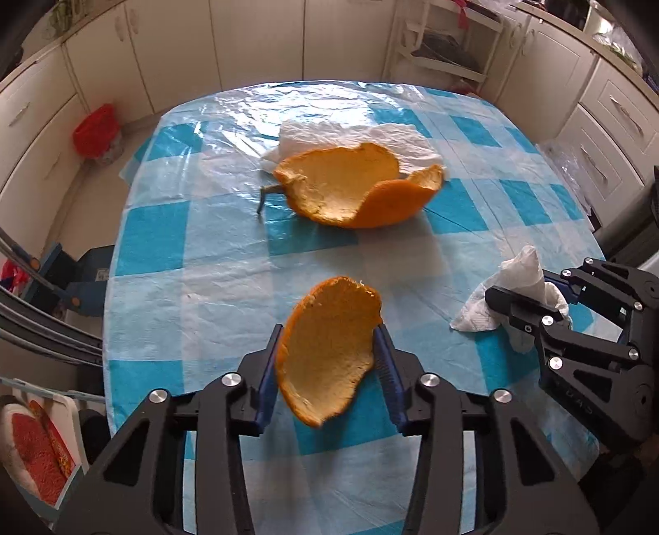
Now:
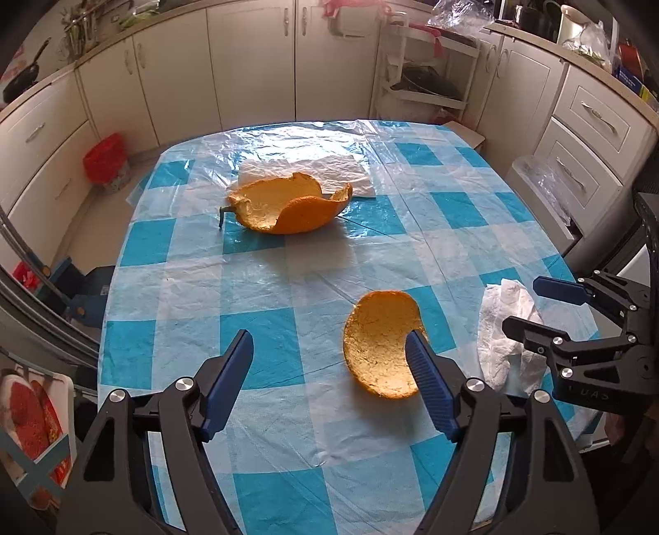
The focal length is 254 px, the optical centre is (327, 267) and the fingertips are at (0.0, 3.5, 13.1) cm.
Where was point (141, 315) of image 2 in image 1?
[158, 353]
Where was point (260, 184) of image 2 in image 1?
[316, 155]
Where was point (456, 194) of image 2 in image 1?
[520, 184]
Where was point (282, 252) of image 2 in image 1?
[356, 254]
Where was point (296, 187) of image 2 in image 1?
[364, 162]
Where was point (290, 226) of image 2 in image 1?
[373, 219]
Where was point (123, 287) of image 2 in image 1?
[125, 310]
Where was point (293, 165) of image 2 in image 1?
[349, 132]
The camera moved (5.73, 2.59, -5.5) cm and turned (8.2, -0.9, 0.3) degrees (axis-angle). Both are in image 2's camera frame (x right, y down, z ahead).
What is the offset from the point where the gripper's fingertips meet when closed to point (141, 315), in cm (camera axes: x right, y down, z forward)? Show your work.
Match in image 1: (158, 353)
Lens distortion: noticeable, but triangulation still works here
Corrected for the turn = (158, 353) rotated by (-8.2, 0.9, -0.3) degrees = (154, 396)
Parallax in y = 396 − 315 = 81 px
Pixels from centre = 396 − 267 = 129 px
Depth = (focal length × move down − pixels from centre × move ahead) / parallax = (254 × 2.59 − 129 × (-5.5)) / 81 = (657.86 − (-709.5)) / 81 = 1367.36 / 81 = 16.9 cm
Right of the camera ≈ -15.7 cm
Down from the camera ≈ 4.1 cm
From the fingertips = (right, down, depth) − fingertips = (-15.7, 4.1, 16.9) − (0.0, 3.5, 13.1) = (-15.7, 0.6, 3.8) cm
Between the fingers? no
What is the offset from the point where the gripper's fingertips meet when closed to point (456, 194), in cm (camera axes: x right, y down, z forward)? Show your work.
Match in image 1: (520, 184)
Lens distortion: too large to triangulate
Estimated depth ≈ 26.7 cm
Right of the camera ≈ 15.4 cm
Down from the camera ≈ -8.8 cm
From the fingertips = (right, down, depth) − fingertips = (15.4, -8.8, 26.7) − (0.0, 3.5, 13.1) = (15.4, -12.3, 13.6) cm
Between the fingers? no
